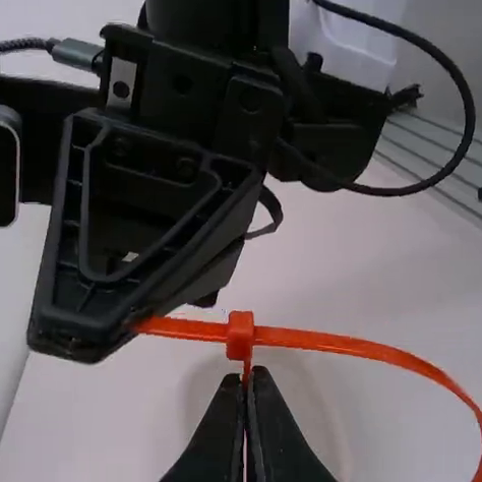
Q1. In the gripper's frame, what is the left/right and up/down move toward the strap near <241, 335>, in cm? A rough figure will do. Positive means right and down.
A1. +0, -2

